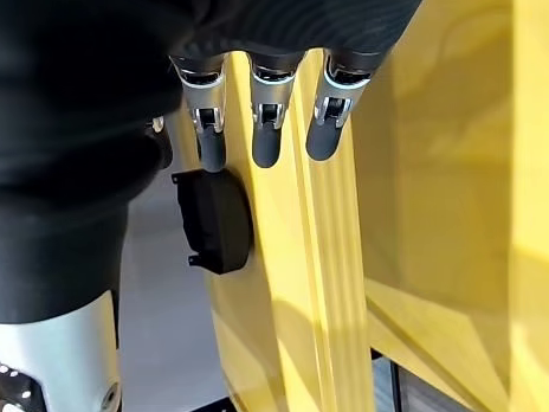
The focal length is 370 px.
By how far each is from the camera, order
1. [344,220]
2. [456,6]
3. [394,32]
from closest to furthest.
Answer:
[394,32] < [344,220] < [456,6]

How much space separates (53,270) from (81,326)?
0.049 feet

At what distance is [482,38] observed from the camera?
474mm

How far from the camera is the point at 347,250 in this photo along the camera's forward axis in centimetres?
27.0

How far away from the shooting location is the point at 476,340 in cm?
57.3

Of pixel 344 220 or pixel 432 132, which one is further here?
pixel 432 132

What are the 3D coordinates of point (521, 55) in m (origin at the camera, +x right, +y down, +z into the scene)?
(0.269, -0.164, 0.438)

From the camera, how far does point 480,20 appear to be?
472 millimetres

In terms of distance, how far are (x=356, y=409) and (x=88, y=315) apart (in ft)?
0.91

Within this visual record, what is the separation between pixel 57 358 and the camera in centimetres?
6.7

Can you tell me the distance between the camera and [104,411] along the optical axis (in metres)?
0.08

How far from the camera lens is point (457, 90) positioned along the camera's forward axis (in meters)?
0.52

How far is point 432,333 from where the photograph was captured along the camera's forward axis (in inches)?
25.72

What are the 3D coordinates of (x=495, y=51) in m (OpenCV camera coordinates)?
(0.255, -0.179, 0.464)

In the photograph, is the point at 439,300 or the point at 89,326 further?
the point at 439,300

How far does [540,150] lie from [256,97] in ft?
1.37

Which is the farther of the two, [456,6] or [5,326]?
[456,6]

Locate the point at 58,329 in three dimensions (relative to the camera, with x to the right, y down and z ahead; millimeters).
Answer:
(-39, 22, 64)

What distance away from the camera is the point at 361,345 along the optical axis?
0.931 ft

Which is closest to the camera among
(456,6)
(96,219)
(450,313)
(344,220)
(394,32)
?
(96,219)

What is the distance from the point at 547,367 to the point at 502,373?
2.88 inches

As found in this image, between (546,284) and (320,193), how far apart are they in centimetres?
37.3
